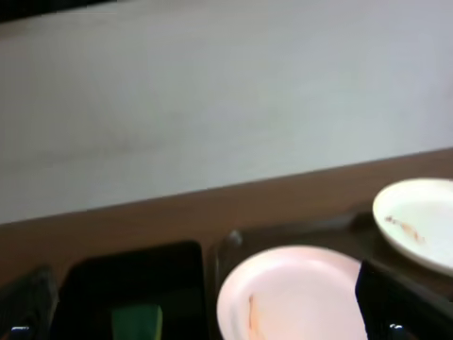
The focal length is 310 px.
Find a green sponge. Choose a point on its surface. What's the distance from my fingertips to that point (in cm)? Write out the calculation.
Where the fingertips would meet: pixel (205, 278), depth ~ 9.5 cm
Green sponge: pixel (137, 319), depth ~ 33.4 cm
Forward = object depth - fingertip depth = 33.4 - 9.5 = 23.9 cm
Right of the fingertips ~ -7.8 cm
Down from the fingertips ~ 13.0 cm
Distance = sqrt(forward**2 + right**2 + down**2) = sqrt(23.9**2 + (-7.8)**2 + 13.0**2) = 28.3 cm
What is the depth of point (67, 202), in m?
0.67
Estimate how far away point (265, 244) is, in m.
0.46
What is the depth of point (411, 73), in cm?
58.9
